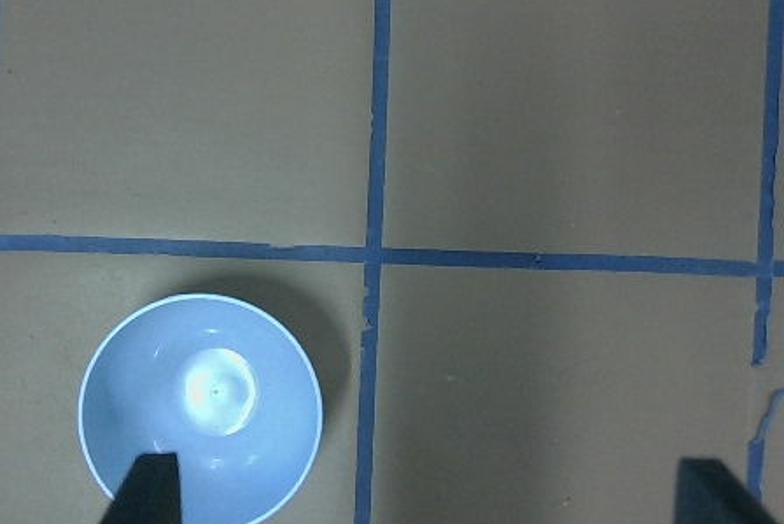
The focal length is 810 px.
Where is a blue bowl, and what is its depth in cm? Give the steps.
Position in the image: (202, 375)
Endpoints: (93, 356), (310, 467)
Size in the image = sqrt((310 - 93)**2 + (467 - 356)**2) = 244 px
Actual size ~ 13.7 cm
Distance from the camera = focal length * actual size / size in the image = 810 * 13.7 / 244 = 45.5 cm
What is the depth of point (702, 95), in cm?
49.9
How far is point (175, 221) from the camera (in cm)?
50.8
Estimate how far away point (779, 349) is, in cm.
49.9
